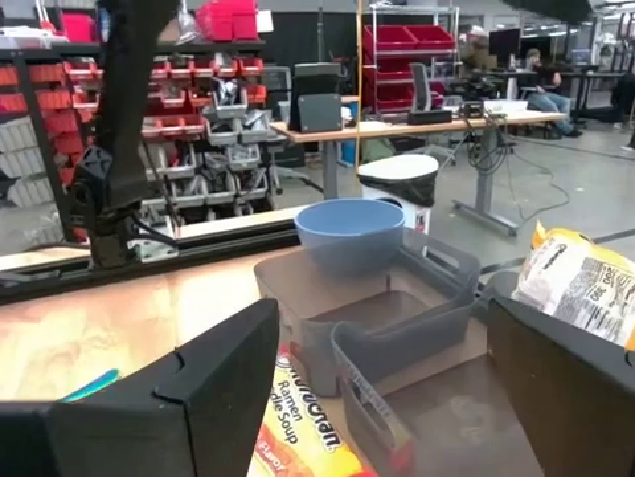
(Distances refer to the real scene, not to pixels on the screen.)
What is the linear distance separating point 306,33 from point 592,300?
483.6cm

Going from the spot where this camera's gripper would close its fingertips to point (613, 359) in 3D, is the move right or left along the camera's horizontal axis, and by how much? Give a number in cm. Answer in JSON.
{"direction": "right", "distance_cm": 3.2}

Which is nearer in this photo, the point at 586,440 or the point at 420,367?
the point at 586,440

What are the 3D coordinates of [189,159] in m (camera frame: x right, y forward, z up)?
(-0.631, 2.161, 0.392)

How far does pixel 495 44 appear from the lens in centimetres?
492.6

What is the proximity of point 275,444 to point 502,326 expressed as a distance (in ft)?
0.76

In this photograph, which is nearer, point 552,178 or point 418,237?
point 418,237

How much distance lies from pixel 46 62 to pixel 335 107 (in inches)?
56.05

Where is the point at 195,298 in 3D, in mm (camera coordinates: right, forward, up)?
(-150, 535, -74)

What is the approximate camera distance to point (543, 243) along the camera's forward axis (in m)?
0.33

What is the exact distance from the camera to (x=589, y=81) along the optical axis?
533.7 cm

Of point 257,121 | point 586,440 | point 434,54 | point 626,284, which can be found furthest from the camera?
point 434,54

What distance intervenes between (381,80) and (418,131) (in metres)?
2.69

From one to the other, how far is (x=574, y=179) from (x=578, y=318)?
4.21 metres

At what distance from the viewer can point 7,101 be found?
2.29 meters

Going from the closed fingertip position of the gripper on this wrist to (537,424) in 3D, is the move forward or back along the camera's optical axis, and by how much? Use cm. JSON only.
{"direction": "back", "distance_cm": 2.7}

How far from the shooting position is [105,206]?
1.776ft

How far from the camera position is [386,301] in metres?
0.50

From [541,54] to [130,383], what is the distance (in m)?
6.38

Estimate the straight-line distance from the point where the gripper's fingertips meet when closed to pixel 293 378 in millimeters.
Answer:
243

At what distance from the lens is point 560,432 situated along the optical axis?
0.243 ft

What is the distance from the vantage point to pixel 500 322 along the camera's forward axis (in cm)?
9.6

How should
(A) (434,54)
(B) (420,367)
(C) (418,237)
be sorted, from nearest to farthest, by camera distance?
(B) (420,367) → (C) (418,237) → (A) (434,54)

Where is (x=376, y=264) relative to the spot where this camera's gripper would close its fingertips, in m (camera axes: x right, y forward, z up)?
(0.055, 0.406, -0.012)

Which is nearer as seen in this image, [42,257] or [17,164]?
[42,257]

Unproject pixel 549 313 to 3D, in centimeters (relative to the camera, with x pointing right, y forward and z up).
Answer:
(17.4, 30.8, -5.6)

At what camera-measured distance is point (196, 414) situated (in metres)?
0.06
